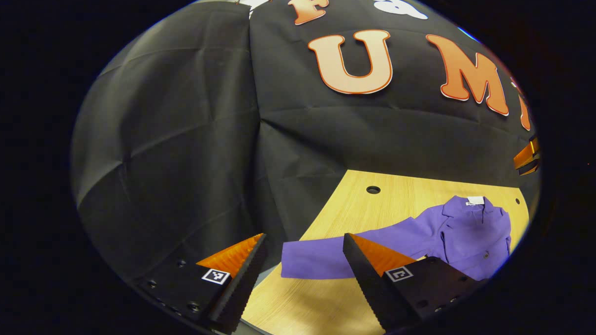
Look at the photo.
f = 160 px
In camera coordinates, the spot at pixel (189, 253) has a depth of 44 centimetres.
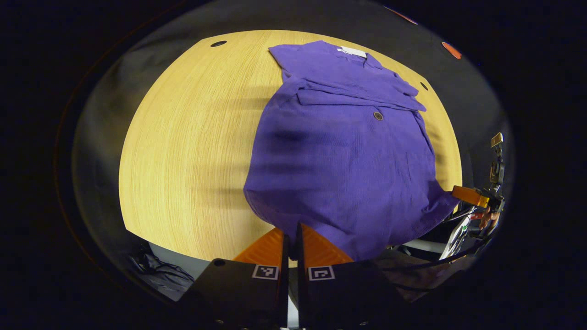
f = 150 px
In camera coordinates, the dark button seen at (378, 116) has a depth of 25 centimetres.
